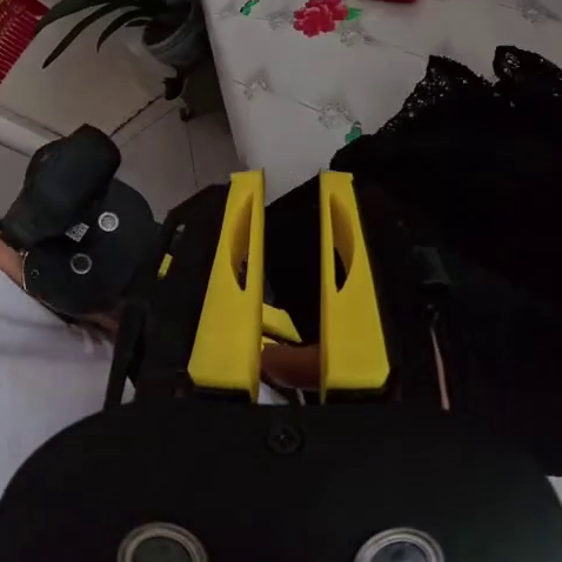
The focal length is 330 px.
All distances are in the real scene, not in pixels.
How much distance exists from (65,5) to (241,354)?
1061mm

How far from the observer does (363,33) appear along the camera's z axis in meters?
0.298

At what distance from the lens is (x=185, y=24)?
2.696ft

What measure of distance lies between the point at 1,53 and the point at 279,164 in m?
1.474

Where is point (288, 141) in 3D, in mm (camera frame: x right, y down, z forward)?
(9, -142, 321)

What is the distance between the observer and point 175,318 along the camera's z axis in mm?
75

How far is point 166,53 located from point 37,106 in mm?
824

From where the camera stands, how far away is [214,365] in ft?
0.227

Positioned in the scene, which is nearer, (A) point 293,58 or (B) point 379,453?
(B) point 379,453

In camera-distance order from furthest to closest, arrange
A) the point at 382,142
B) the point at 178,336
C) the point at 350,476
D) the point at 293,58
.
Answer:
the point at 293,58
the point at 382,142
the point at 178,336
the point at 350,476

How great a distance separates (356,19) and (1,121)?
1.657 meters

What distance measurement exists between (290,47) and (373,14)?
0.112 metres

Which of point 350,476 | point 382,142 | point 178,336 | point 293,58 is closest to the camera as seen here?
point 350,476

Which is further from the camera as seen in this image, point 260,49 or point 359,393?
point 260,49

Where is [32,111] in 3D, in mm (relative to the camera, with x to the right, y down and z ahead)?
(-1212, -727, 1162)

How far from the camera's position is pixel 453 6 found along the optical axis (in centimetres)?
25.5

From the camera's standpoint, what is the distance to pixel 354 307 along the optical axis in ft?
0.251

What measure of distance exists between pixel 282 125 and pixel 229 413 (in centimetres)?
32.8

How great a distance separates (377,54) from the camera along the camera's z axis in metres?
0.291

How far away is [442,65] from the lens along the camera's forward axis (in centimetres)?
22.1

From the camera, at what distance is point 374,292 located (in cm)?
7.8

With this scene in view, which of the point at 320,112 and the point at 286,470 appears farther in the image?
the point at 320,112

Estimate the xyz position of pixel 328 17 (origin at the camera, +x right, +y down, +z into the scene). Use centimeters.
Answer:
(6.4, -32.0, 31.8)
